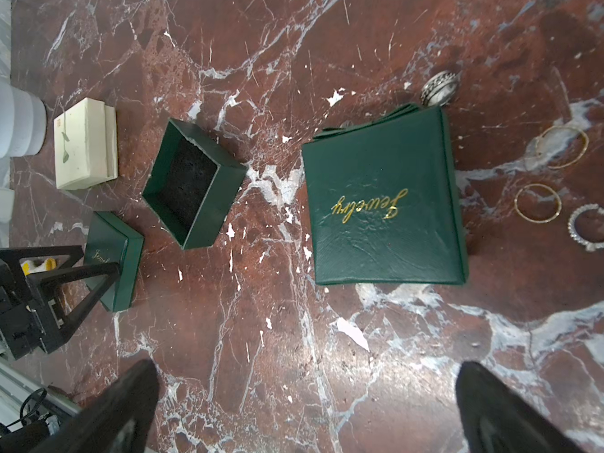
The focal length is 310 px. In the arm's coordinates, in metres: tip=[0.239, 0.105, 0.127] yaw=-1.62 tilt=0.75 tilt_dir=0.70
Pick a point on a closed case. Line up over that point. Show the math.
Closed case: pixel (388, 204)
Spot straight below the gripper: (405, 293)
Gap right in the image ~ 0.001 m
Gap up in the image ~ 0.052 m
Image right, in the arm's axes = (cos(yaw), sin(yaw)) = (cos(-1.62), sin(-1.62)) = (-0.049, -0.999)
Image up, in the arm's axes = (-sin(yaw), cos(yaw)) = (0.999, -0.049)
Move = gap right * image right + gap up * image up = 0.001 * (-0.049, -0.999) + 0.052 * (0.999, -0.049) = (0.052, -0.004) m
Target = tip + move = (0.239, 0.105) + (0.052, -0.004) = (0.291, 0.101) m
Length of the move = sqrt(0.052**2 + (-0.004)**2) = 0.052 m
Lined up to begin with (within 0.02 m)? 0.052 >= 0.02, so no
